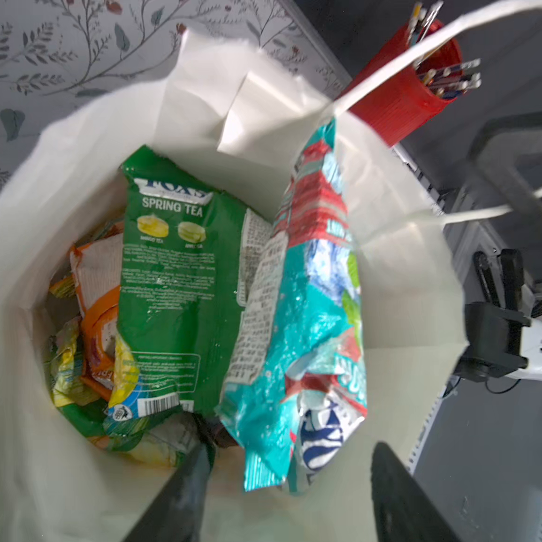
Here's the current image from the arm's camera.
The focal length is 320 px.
The green packet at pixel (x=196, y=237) is the target; the vertical direction the white paper bag at pixel (x=240, y=125) needs to travel in the image is down.
Sideways direction for the white paper bag at pixel (x=240, y=125) to reach alignment with the gripper, in image terms: right.
From the camera's view, the green packet is located, with respect to the hand, on the left.
